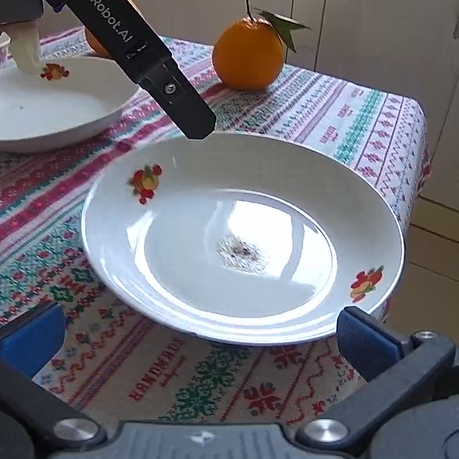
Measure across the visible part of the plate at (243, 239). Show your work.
Real span ≈ 17.1 cm
Opposite edges: (82, 213), (403, 264)
Apparent span = √((403 − 82)² + (264 − 213)²) = 325 px
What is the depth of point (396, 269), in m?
0.199
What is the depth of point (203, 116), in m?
0.196
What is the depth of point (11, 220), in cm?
26.2
